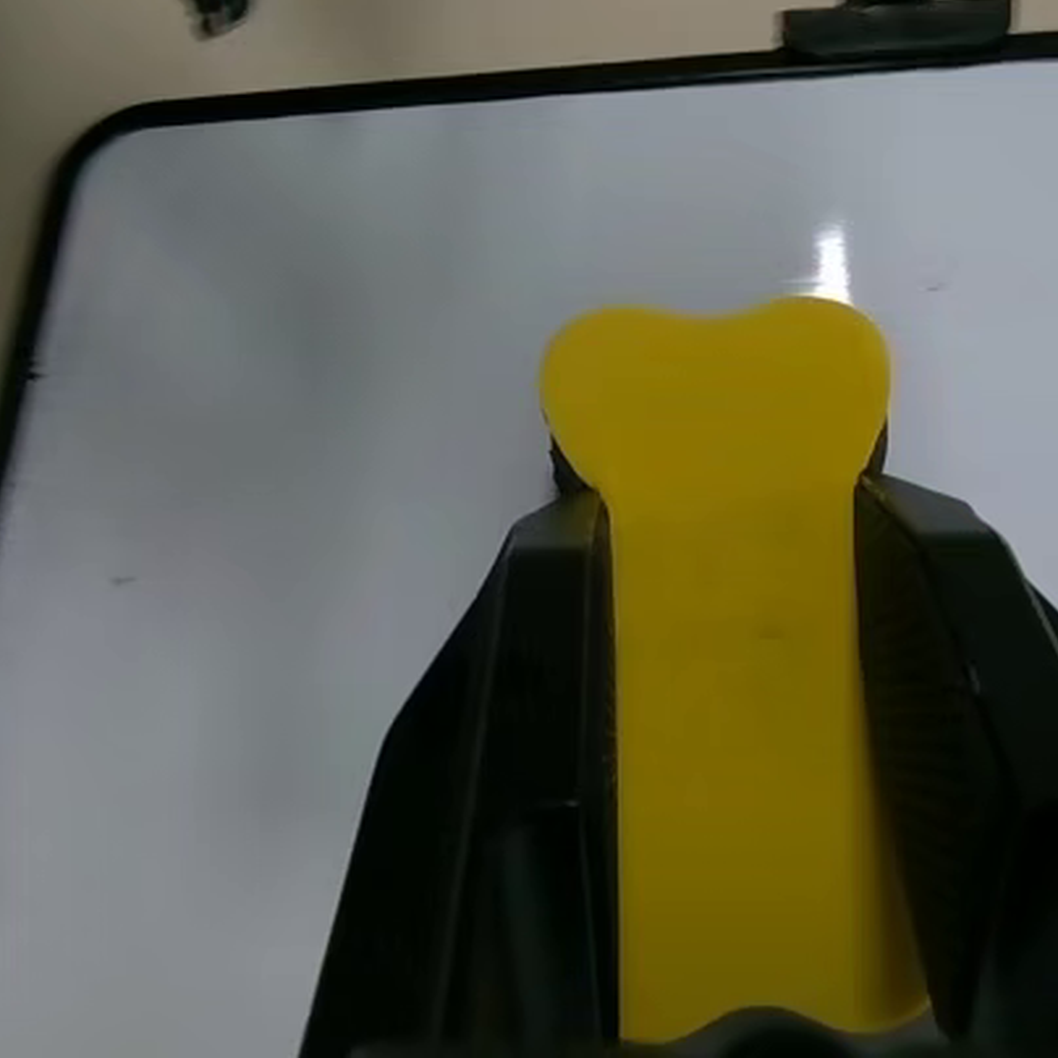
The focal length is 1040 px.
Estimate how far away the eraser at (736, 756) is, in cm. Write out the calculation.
True size ≈ 6.3 cm
Opposite edges: (712, 314), (750, 1005)
Size in pixels = √((750 − 712)² + (1005 − 314)²) = 692 px
Distance = focal length × true size / size in pixels = 1040 × 6.3 / 692 = 9.5 cm
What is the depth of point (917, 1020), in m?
0.079
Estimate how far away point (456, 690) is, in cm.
6.9
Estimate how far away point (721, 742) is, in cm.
8.9
